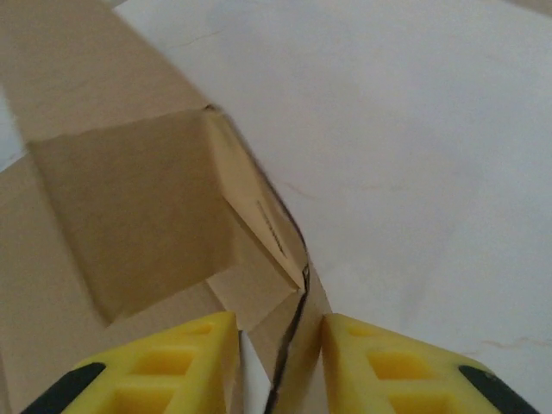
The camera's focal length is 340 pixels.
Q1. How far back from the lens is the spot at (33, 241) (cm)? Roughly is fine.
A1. Depth: 30 centimeters.

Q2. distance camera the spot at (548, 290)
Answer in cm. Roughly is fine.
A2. About 20 centimeters from the camera.

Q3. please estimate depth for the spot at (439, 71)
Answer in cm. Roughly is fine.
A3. 30 centimeters.

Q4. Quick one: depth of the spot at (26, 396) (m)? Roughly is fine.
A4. 0.24 meters from the camera.

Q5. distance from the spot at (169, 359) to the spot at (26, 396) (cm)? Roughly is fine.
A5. Roughly 25 centimeters in a straight line.

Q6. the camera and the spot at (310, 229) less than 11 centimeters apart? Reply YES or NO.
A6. NO

